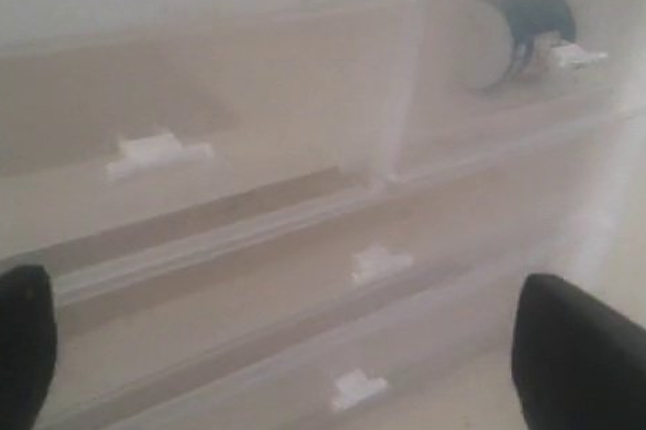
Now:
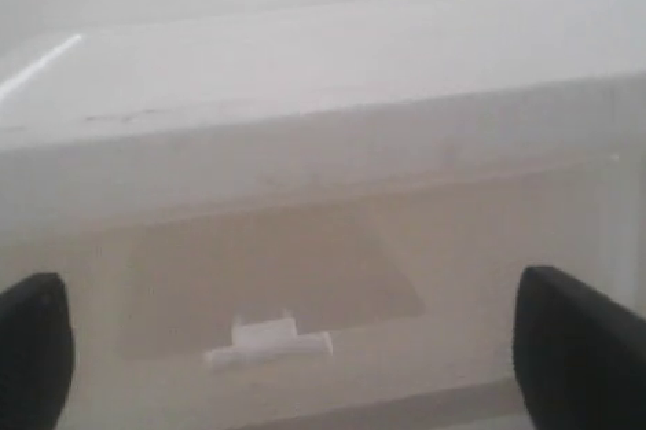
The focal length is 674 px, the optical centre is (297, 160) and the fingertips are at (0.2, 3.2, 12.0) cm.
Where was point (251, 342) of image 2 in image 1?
[143, 155]
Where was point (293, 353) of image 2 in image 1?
[181, 162]
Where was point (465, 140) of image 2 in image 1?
out of view
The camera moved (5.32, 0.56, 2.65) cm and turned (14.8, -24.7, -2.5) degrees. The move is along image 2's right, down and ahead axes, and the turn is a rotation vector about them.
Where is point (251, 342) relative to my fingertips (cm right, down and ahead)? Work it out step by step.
Same point in image 1: (143, 155)
Lens distortion: small
Without the rotation = (143, 155) rotated by (-14.8, 24.7, 2.5) degrees = (436, 335)
Parallax in x = 436 - 251 = 185 px
Pixels from centre = 436 - 297 = 139 px
Depth = (focal length * move right - pixels from centre * move ahead) / parallax = (674 * 5.32 - 139 * 2.65) / 185 = (3585.68 - 368.35) / 185 = 3217.33 / 185 = 17.4 cm
Right of the camera = (x - centre x) * depth / focal length = (251 - 297) * 17.4 / 674 = -1.2 cm
Down from the camera = (y - centre y) * depth / focal length = (342 - 160) * 17.4 / 674 = 4.7 cm
Offset = (right, down, depth) - fingertips = (-1.2, 4.7, 17.4) - (0.2, 3.2, 12.0) = (-1.4, 1.5, 5.4) cm
Is that point where the fingertips would close? no
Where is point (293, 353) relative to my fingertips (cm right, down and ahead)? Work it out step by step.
Same point in image 1: (181, 162)
Lens distortion: small
Without the rotation = (181, 162) rotated by (-14.8, 24.7, 2.5) degrees = (475, 346)
Parallax in x = 475 - 293 = 182 px
Pixels from centre = 475 - 297 = 178 px
Depth = (focal length * move right - pixels from centre * move ahead) / parallax = (674 * 5.32 - 178 * 2.65) / 182 = (3585.68 - 471.7) / 182 = 3113.98 / 182 = 17.1 cm
Right of the camera = (x - centre x) * depth / focal length = (293 - 297) * 17.1 / 674 = -0.1 cm
Down from the camera = (y - centre y) * depth / focal length = (353 - 160) * 17.1 / 674 = 4.9 cm
Offset = (right, down, depth) - fingertips = (-0.1, 4.9, 17.1) - (0.2, 3.2, 12.0) = (-0.3, 1.7, 5.1) cm
Is that point where the fingertips would close? no
